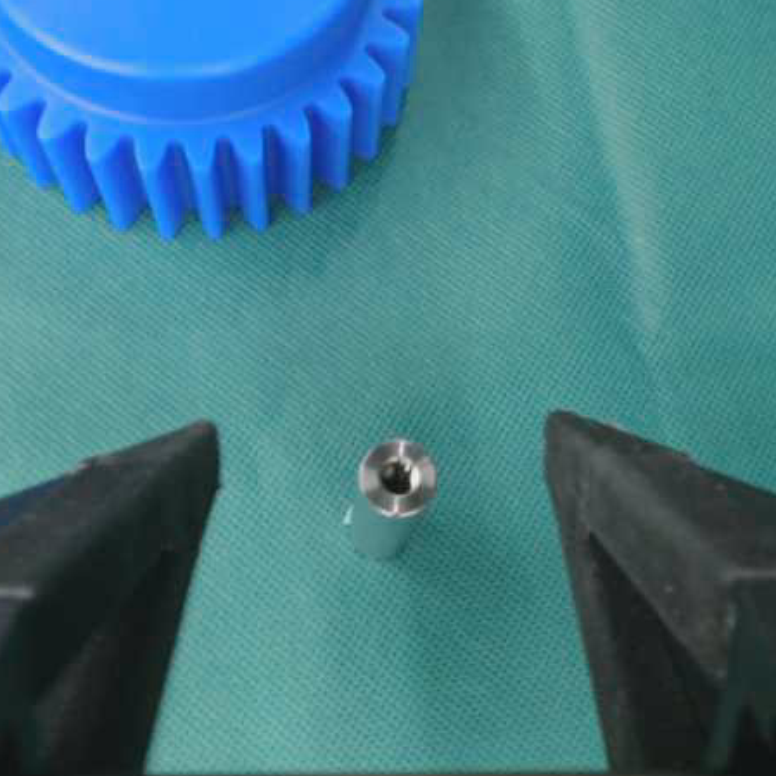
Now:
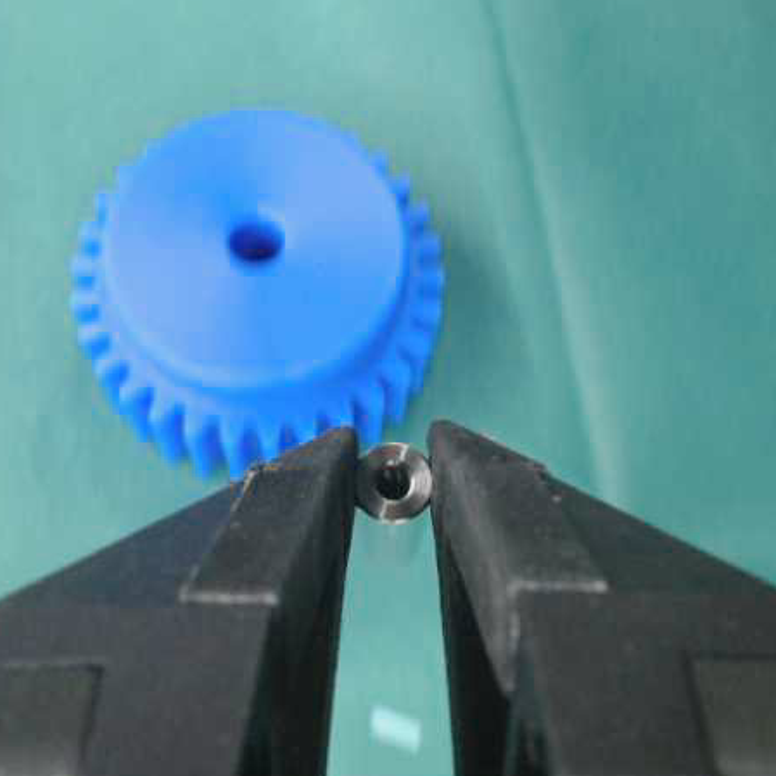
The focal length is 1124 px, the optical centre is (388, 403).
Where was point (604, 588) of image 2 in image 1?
on the gripper
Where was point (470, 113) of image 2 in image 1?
out of view
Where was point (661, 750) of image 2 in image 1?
on the gripper
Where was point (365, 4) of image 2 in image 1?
out of view
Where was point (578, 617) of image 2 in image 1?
on the gripper
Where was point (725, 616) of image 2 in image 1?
on the gripper
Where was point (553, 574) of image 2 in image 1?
on the gripper
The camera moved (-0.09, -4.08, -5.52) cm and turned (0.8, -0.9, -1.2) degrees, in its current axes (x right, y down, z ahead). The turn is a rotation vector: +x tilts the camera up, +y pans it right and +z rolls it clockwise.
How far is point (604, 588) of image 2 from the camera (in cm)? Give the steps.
Match in image 1: it moves with the camera, so can't triangulate
Depth ≈ 9.1 cm
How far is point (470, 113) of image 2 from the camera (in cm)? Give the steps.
Match in image 1: out of view, so can't triangulate
Depth ≈ 32.2 cm
